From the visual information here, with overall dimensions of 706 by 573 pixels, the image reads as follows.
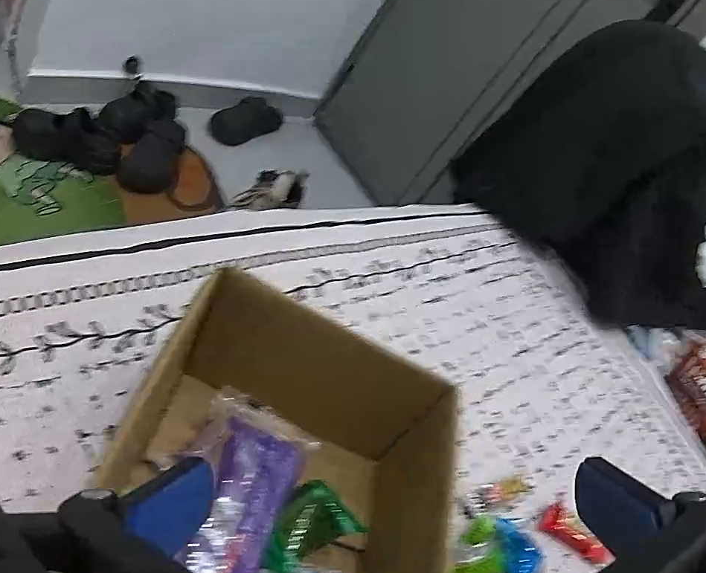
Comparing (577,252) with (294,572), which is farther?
(577,252)

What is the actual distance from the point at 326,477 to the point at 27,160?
99.3cm

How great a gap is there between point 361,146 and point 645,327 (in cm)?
106.7

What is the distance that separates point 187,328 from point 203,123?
1.27 meters

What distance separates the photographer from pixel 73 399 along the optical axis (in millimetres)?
288

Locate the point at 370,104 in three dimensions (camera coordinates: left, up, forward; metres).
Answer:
(-0.046, 0.533, 1.553)

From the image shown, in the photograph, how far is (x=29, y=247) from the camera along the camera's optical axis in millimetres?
332

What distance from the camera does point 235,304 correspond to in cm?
29.6

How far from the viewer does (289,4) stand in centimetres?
131.9

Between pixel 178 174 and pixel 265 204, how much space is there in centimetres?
23.2

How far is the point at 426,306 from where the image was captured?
50.7 centimetres

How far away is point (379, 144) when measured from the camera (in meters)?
1.54

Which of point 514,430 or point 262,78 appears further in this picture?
point 262,78

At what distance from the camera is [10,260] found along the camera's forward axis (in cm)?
31.6

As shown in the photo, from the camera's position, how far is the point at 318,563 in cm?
28.3

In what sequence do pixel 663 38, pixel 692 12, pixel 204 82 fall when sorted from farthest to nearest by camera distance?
pixel 204 82, pixel 692 12, pixel 663 38

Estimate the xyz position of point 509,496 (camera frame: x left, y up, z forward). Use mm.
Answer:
(-115, -155, 377)

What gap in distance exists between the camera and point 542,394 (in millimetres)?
498

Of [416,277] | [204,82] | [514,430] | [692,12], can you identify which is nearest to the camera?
[514,430]

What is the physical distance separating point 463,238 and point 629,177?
0.707 ft

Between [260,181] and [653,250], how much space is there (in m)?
0.79

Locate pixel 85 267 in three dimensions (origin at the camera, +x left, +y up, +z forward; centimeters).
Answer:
(18.2, 1.6, 34.4)
